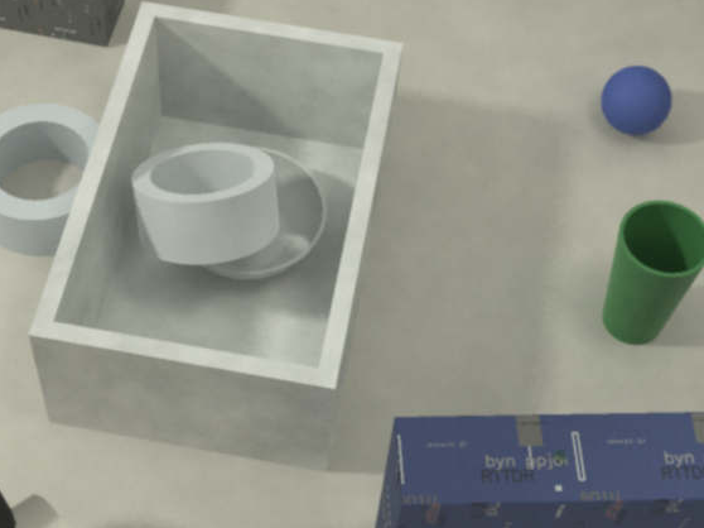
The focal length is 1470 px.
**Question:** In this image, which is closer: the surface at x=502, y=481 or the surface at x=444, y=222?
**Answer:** the surface at x=502, y=481

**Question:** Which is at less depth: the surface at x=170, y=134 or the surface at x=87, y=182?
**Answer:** the surface at x=87, y=182

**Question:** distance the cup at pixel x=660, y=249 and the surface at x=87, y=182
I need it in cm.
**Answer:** about 41.7 cm

